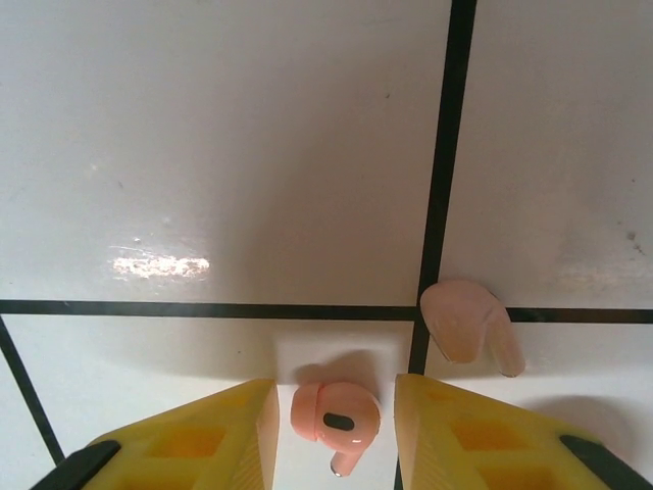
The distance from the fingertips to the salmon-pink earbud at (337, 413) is 4 mm.
